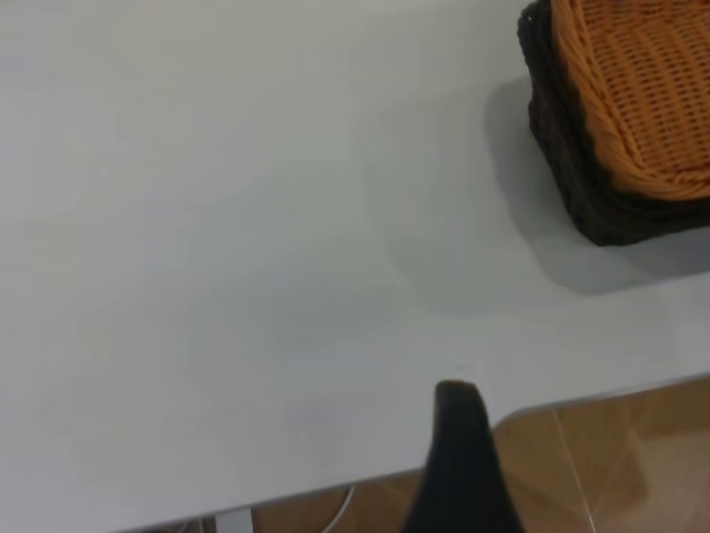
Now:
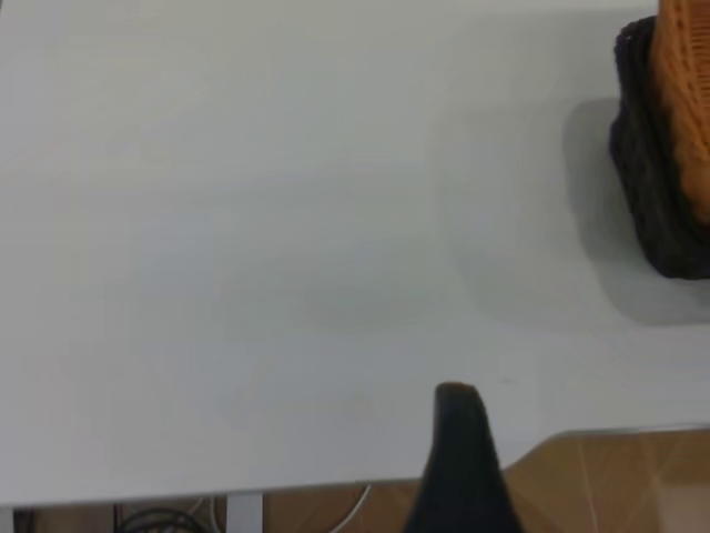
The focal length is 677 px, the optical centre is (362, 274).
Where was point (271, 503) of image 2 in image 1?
[260, 517]
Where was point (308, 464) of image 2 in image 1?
[275, 481]
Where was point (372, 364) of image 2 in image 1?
[325, 372]
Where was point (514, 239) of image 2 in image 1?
[449, 228]
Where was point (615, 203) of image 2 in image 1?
[541, 180]
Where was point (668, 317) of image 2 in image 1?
[605, 284]
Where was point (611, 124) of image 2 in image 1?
[528, 105]
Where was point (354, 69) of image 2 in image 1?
[271, 80]
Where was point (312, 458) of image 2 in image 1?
[277, 474]
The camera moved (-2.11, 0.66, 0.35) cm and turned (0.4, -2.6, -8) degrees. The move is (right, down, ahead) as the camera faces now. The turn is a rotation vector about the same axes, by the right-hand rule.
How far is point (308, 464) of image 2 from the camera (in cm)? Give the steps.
Match in image 1: (275, 481)
Lens distortion: small
Corrected for the turn = (275, 481) rotated by (-0.4, 2.6, 8) degrees = (278, 473)
Disparity in x = 278 - 308 = -30 px
Pixels from centre = 278 - 362 = -84 px
Depth = (focal length × move right - pixels from centre × move ahead) / disparity = (677 × (-2.11) - (-84) × 0.35) / (-30) = (-1428.47 - (-29.4)) / (-30) = -1399.07 / (-30) = 46.6 cm
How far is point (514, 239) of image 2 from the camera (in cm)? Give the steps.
Match in image 1: (449, 228)
Lens distortion: small
Corrected for the turn = (449, 228) rotated by (-0.4, 2.6, 8) degrees = (486, 247)
Disparity in x = 486 - 514 = -28 px
Pixels from centre = 486 - 362 = 124 px
Depth = (focal length × move right - pixels from centre × move ahead) / disparity = (677 × (-2.11) - 124 × 0.35) / (-28) = (-1428.47 - 43.4) / (-28) = -1471.87 / (-28) = 52.6 cm
